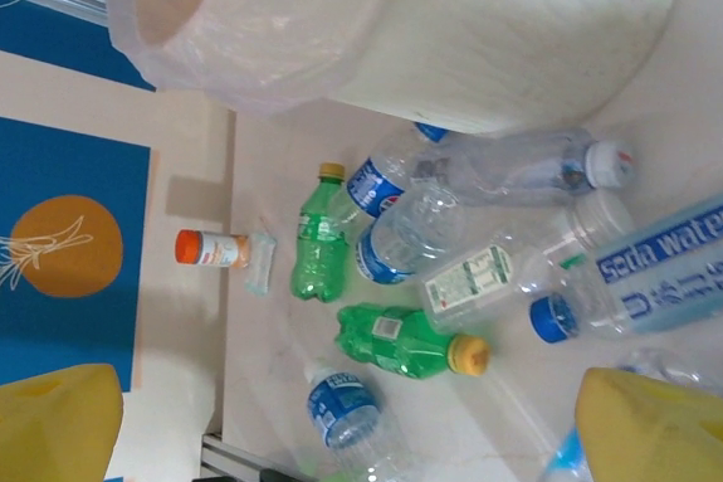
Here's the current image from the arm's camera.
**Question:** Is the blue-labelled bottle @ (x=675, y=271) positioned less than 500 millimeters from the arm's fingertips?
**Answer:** yep

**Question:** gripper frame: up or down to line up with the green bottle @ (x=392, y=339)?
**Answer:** In the tool frame, pointing straight at the green bottle @ (x=392, y=339) requires the gripper to move down.

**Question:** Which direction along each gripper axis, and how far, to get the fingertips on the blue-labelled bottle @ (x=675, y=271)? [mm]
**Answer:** You'd move 179 millimeters right, 75 millimeters down and 157 millimeters forward.

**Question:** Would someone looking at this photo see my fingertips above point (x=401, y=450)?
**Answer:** Yep.

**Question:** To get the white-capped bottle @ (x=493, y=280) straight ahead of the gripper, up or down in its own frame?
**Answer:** For pointing at the white-capped bottle @ (x=493, y=280), the required vertical shift in the end effector's frame is down.

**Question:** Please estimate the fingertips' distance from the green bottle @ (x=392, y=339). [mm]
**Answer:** Around 342 millimeters, I'd say.

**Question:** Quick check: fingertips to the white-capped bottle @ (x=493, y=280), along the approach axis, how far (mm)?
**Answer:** The white-capped bottle @ (x=493, y=280) is 228 millimeters ahead.

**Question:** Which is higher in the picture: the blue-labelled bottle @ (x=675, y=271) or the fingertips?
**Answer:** In the picture, the blue-labelled bottle @ (x=675, y=271) appears higher than the fingertips.

